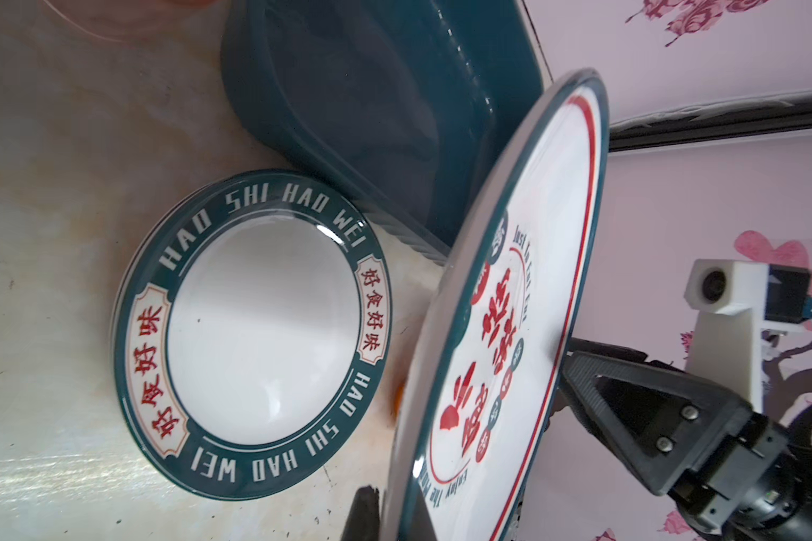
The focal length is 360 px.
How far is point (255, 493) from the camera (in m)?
0.233
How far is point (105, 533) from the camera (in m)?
0.202
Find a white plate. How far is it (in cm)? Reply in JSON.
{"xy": [251, 331], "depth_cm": 24.7}
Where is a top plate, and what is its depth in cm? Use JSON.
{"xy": [496, 331], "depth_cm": 14.1}
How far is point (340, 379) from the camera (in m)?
0.303
